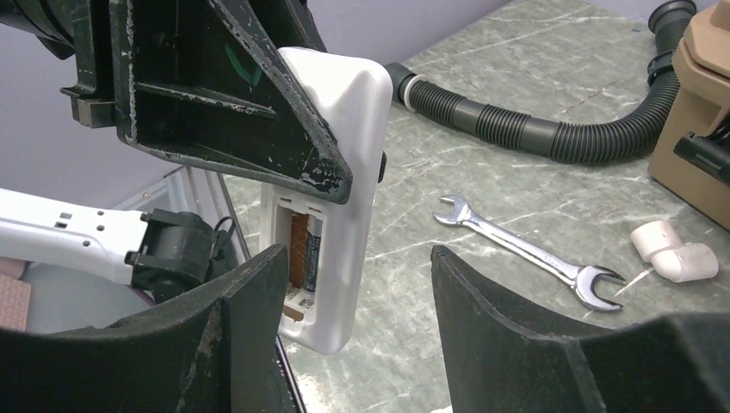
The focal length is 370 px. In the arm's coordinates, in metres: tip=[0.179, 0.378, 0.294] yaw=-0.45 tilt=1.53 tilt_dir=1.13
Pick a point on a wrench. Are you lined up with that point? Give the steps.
Wrench: pixel (578, 275)
Going straight down, the gripper lands at: (357, 251)
Error right in the image ~ 0.155 m
Error up in the image ~ 0.103 m (measured in the arm's xy plane; from this camera angle, the point appears below the landing spot)
Image right, in the arm's axes = (cos(yaw), sin(yaw)) = (cos(-0.45), sin(-0.45)) = (0.900, -0.435)
Image up, in the arm's axes = (-sin(yaw), cos(yaw)) = (0.435, 0.900)
Move = error right * image right + error up * image up = 0.155 * (0.900, -0.435) + 0.103 * (0.435, 0.900) = (0.184, 0.025) m
New position = tip + move = (0.179, 0.378) + (0.184, 0.025) = (0.363, 0.403) m
Distance to move = sqrt(0.184**2 + 0.025**2) = 0.186 m
Lined up (within 0.02 m)? 0.186 >= 0.02, so no
